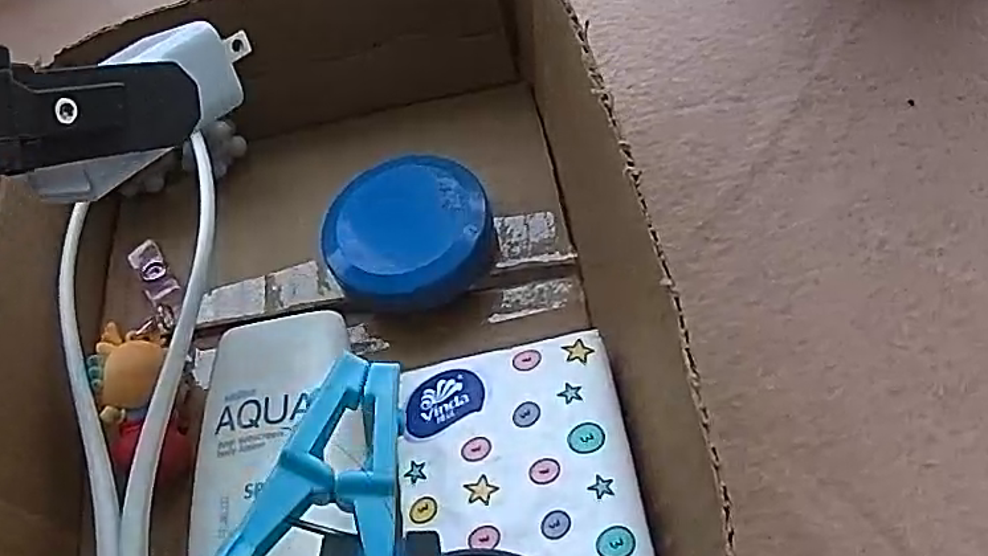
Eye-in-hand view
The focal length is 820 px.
Q: What would you say the width of the blue lid at x=408, y=237 is (m)? Just the number.
A: 0.050
Q: how far away is the sunscreen bottle at x=256, y=436 from the camera in this shot
[m] Just the number.
A: 0.195
Q: Please compare the blue lid at x=408, y=237 and the tissue pack at x=534, y=462 and say which is nearer to the camera.
A: tissue pack
Q: the blue clothes peg at x=302, y=489 vs the box at x=574, y=25, which is further away
A: box
